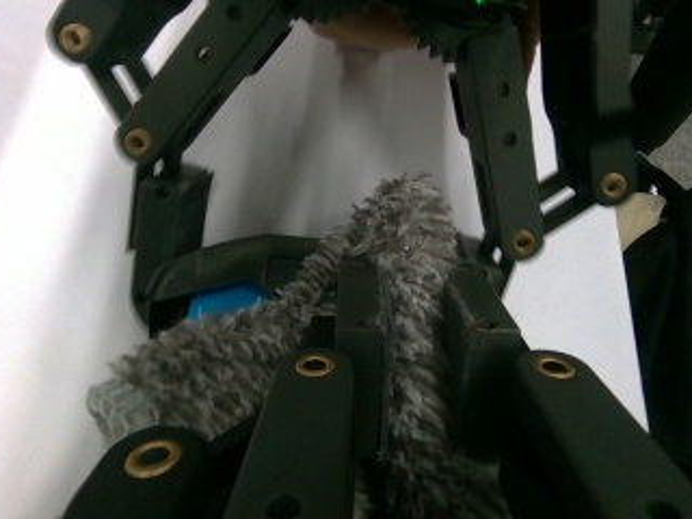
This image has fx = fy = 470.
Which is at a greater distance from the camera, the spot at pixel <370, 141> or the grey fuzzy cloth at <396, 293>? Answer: the spot at pixel <370, 141>
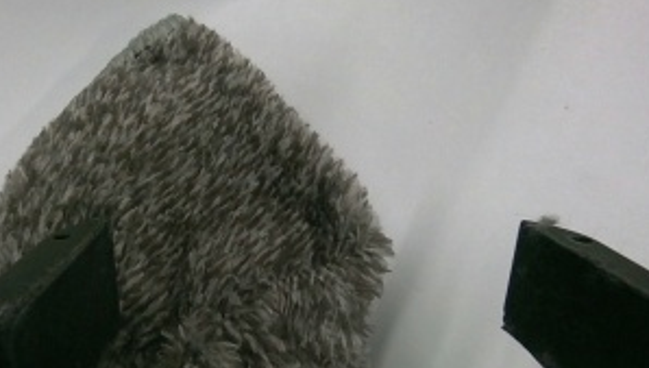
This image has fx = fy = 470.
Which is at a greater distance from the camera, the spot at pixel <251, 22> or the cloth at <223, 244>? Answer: the spot at pixel <251, 22>
